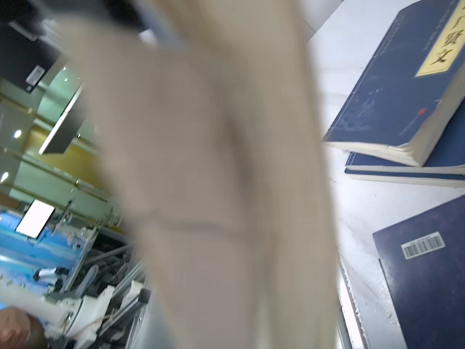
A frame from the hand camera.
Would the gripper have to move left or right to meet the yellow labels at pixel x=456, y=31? right
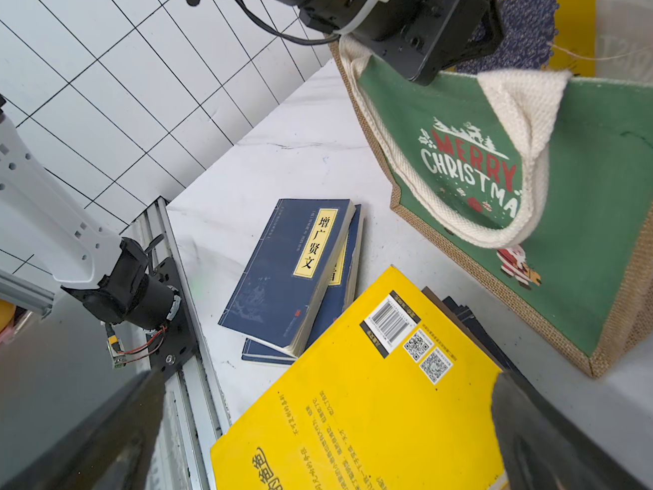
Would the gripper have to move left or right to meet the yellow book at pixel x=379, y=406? right
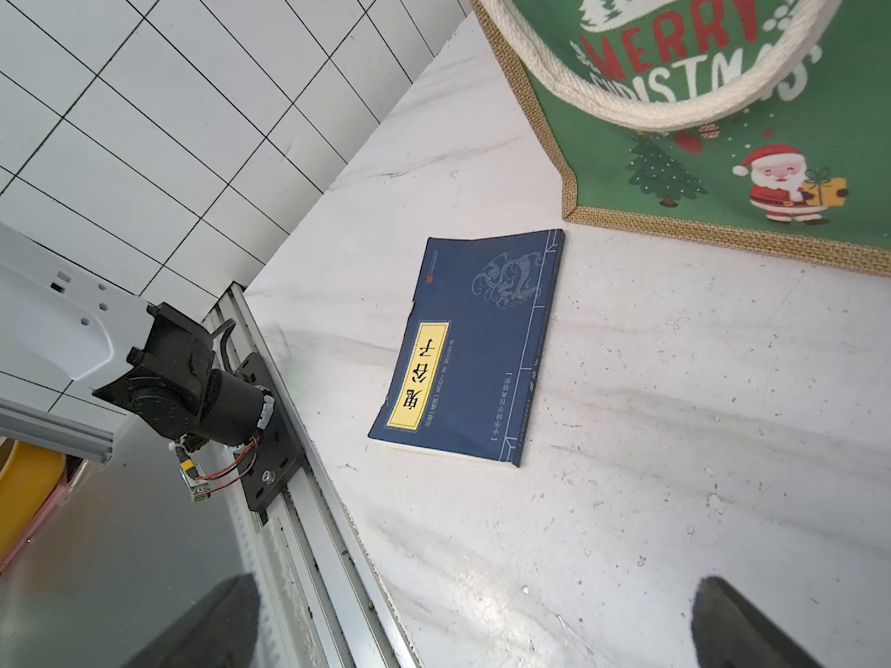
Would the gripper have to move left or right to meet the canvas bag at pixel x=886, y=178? right
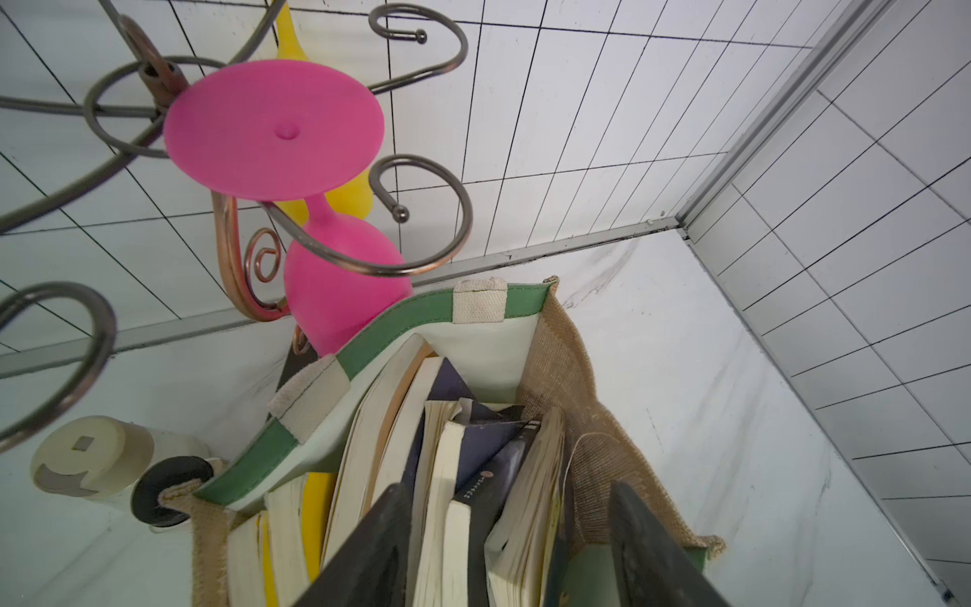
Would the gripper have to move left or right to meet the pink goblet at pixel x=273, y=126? left
